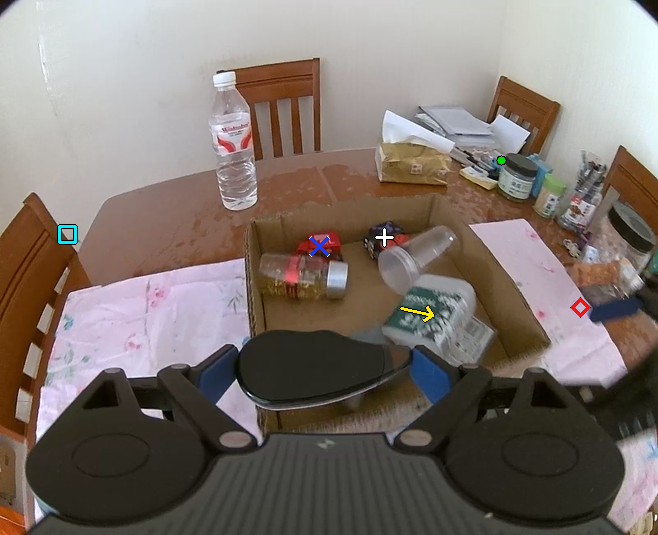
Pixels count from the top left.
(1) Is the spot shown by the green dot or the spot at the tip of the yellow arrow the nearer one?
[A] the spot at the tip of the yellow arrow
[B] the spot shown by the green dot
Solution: [A]
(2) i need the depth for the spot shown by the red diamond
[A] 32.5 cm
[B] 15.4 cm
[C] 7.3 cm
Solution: [A]
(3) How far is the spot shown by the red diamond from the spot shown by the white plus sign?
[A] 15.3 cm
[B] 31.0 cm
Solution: [B]
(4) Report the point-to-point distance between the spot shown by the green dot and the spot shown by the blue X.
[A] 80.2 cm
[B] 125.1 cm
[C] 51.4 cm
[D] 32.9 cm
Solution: [C]
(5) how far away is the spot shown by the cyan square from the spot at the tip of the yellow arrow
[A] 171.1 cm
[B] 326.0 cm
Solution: [A]
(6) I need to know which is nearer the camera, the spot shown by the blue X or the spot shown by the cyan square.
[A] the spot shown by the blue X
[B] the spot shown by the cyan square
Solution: [A]
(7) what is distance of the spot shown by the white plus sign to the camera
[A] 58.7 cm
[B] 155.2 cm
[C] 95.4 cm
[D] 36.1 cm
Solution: [D]
